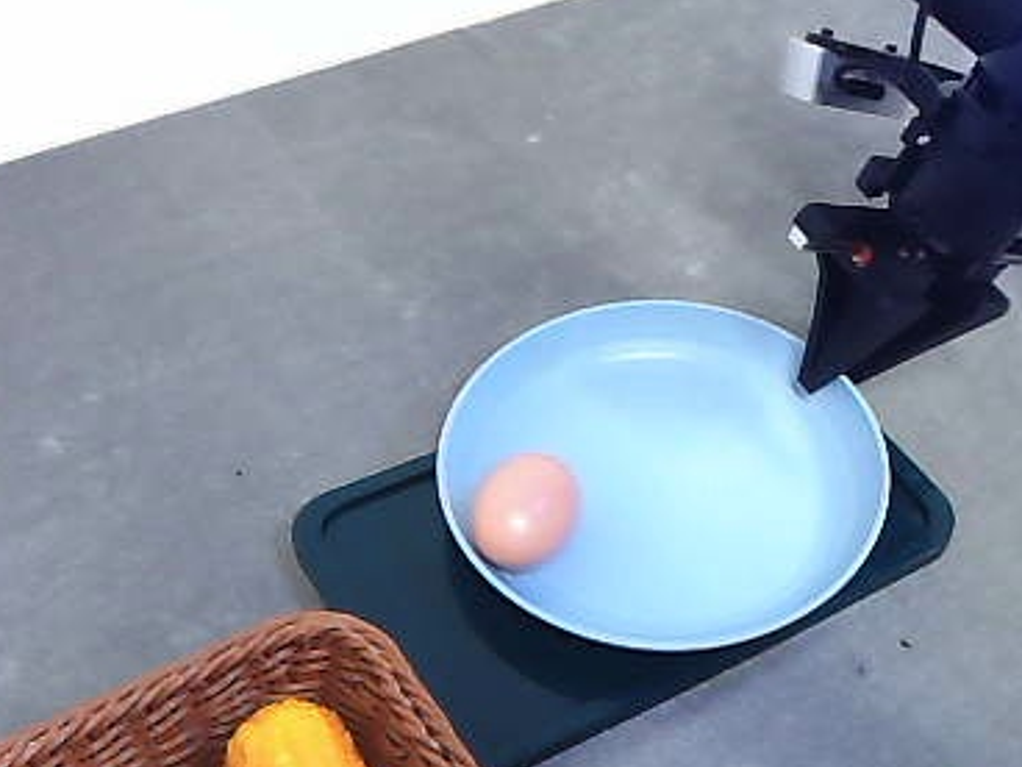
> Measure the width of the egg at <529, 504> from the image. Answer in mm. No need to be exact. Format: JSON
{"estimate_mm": 45}
